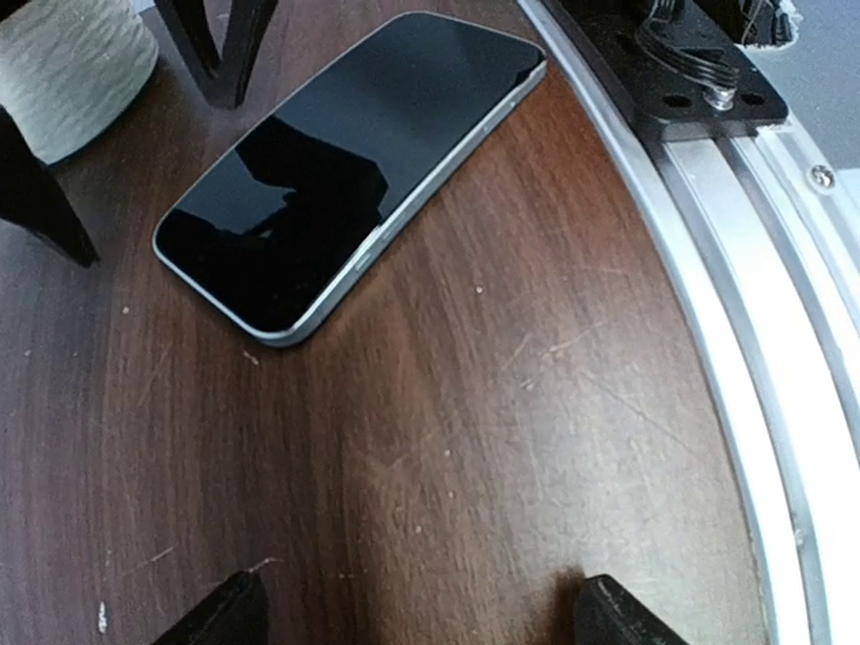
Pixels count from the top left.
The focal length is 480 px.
<question>Turning the image 90 degrees clockwise, in which half would the white ribbed mug land, top or bottom?</question>
<answer>Top.</answer>
<question>Counting everything to the gripper's left as seen by the camera, is the white ribbed mug one of the things counted?</question>
<answer>Yes.</answer>
<question>Were the phone exchanged with an item placed at the very middle of the picture, in which direction, left or right, would the phone be carried?</question>
<answer>Right.</answer>
<question>Drag the phone horizontally toward the nearest side edge of the frame. Which of its sides is at the back, right or left?</question>
<answer>Right.</answer>
